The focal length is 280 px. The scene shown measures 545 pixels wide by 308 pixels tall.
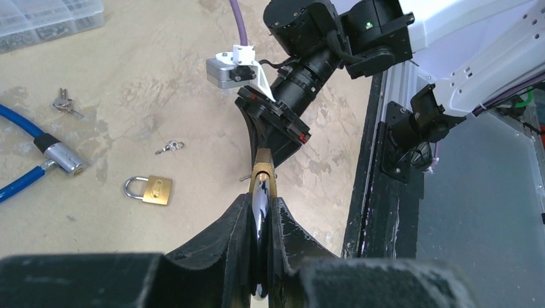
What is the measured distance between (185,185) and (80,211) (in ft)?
0.421

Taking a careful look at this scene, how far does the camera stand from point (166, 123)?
1.395ft

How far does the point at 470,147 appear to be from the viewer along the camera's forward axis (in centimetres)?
70.7

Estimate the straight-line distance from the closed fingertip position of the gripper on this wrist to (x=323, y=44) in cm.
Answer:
24.7

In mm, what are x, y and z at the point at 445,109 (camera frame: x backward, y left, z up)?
(-466, -287, 78)

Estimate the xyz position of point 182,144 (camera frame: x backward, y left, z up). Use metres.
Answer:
(-0.421, 0.142, 0.016)

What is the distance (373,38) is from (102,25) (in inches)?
16.70

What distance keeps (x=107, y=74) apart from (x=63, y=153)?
148 mm

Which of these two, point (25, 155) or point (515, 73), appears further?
point (515, 73)

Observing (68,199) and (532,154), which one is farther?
(532,154)

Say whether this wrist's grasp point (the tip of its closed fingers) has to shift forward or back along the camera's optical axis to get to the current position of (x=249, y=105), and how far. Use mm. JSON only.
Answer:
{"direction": "forward", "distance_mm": 195}

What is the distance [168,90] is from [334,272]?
47.0 centimetres

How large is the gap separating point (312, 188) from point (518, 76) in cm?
34.3

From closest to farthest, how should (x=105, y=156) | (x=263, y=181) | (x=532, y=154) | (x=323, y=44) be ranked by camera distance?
(x=263, y=181) → (x=323, y=44) → (x=105, y=156) → (x=532, y=154)

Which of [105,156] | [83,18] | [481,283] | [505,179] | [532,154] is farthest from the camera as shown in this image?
[532,154]

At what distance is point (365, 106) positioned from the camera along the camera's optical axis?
0.625m

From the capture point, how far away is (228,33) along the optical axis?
1.806 feet

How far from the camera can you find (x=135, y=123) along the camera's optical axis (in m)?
0.406

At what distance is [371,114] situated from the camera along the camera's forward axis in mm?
619

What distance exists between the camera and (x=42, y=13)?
38.3 cm

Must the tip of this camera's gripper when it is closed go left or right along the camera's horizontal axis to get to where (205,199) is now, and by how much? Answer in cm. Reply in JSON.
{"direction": "left", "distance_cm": 9.5}

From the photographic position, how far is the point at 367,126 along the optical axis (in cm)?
60.1

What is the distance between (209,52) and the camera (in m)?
0.514

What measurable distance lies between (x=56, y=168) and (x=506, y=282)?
813 mm

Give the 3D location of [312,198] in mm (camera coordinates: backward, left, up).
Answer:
(-473, -61, -74)

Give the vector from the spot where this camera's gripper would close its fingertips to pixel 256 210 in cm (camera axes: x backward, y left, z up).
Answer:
(3.2, 0.1, 0.1)

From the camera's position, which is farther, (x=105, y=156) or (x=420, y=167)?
(x=420, y=167)
